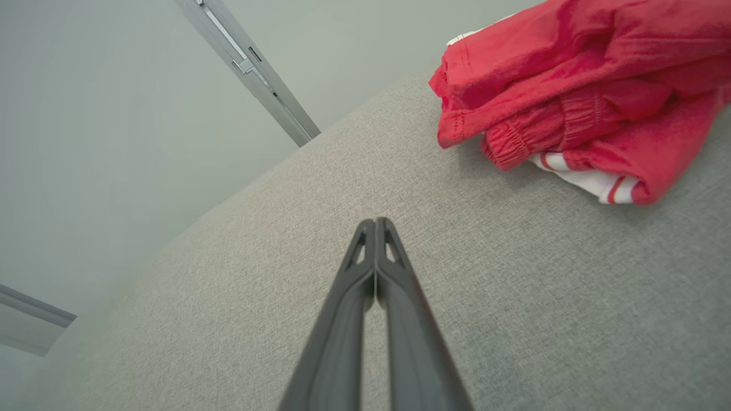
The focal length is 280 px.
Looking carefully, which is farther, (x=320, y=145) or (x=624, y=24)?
(x=320, y=145)

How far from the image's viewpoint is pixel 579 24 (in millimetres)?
134

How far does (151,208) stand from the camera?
0.75m

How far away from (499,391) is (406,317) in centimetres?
10.1

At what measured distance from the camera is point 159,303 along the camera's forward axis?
331mm

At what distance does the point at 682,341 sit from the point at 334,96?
73.2 cm

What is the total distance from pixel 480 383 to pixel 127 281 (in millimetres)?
564

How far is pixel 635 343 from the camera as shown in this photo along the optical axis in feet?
0.38

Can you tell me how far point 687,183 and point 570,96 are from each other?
0.08 metres

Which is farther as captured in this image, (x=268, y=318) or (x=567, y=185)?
(x=268, y=318)

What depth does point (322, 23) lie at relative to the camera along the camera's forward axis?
0.63m

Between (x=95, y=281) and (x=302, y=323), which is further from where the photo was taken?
(x=95, y=281)

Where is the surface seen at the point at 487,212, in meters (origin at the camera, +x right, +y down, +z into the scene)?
(0.079, 0.005, 0.186)

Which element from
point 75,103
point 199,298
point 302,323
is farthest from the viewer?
point 75,103

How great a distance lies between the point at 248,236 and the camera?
0.32 meters

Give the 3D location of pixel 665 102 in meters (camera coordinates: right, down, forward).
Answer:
(0.154, -0.053, 0.140)

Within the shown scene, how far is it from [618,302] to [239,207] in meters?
0.40

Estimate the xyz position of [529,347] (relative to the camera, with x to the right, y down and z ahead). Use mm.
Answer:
(77, 67, 132)

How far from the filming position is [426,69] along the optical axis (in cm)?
38.8

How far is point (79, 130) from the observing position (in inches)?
24.07

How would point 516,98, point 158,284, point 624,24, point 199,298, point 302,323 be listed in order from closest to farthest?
point 624,24 < point 516,98 < point 302,323 < point 199,298 < point 158,284

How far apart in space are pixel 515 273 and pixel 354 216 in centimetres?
13.2

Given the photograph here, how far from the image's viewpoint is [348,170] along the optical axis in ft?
0.99
